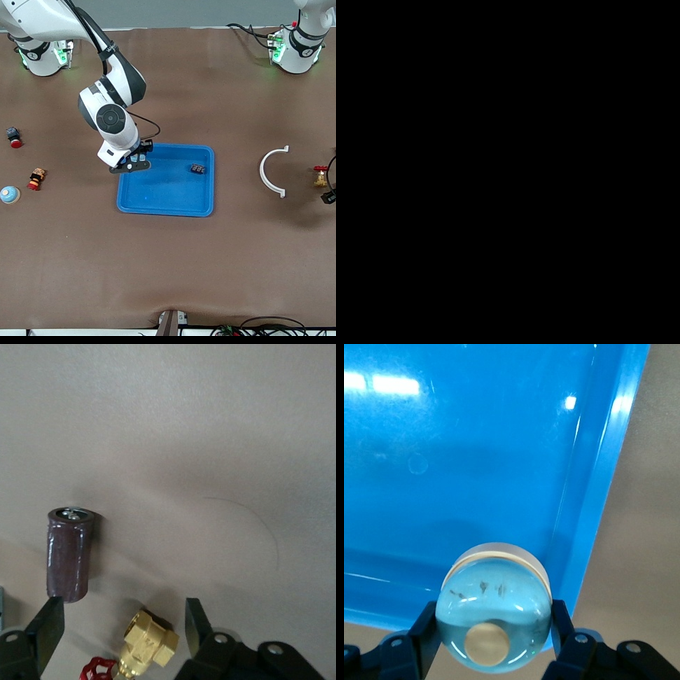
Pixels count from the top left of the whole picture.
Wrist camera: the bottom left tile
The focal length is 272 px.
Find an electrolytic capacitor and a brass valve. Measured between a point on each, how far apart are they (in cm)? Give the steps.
Electrolytic capacitor: pixel (69, 554), depth ≈ 18.0 cm
Brass valve: pixel (149, 643), depth ≈ 18.5 cm
Offset across the image ≈ 8.1 cm
Depth offset = 18.5 − 18.0 = 0.5 cm
Distance = √(offset across the image² + depth offset²) = √(8.1² + 0.5²) = 8.1 cm
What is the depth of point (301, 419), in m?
0.145
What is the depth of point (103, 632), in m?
0.220
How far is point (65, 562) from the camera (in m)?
0.182
